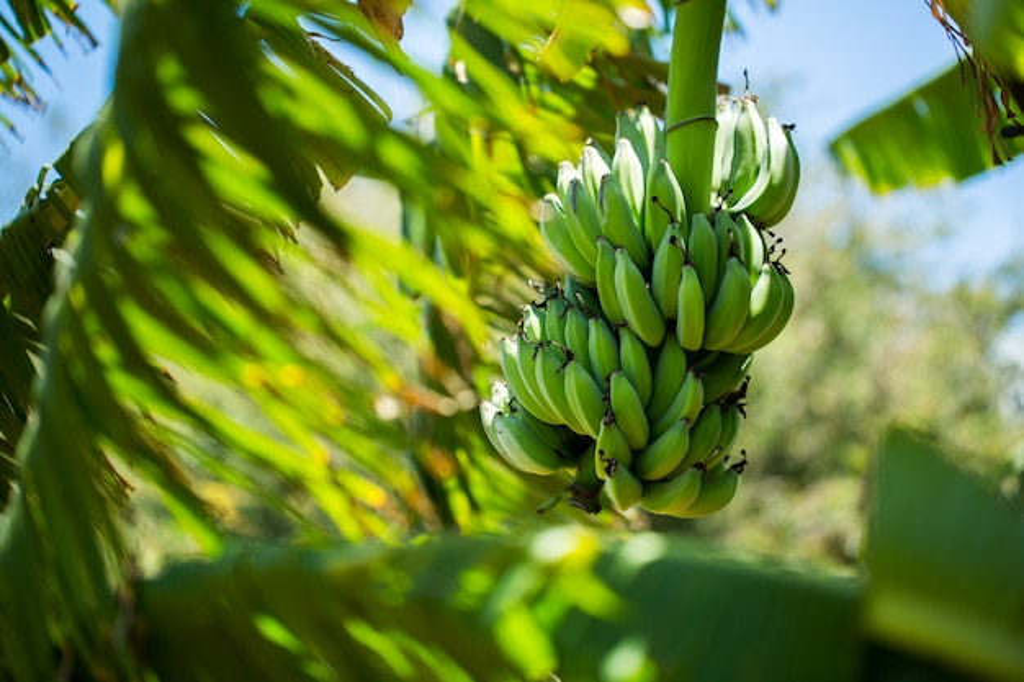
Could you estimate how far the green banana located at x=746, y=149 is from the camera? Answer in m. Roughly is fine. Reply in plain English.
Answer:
About 1.8 m.
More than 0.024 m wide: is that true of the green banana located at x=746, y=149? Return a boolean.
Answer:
True
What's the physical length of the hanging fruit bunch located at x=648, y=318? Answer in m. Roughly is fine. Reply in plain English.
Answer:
Estimated 0.5 m.
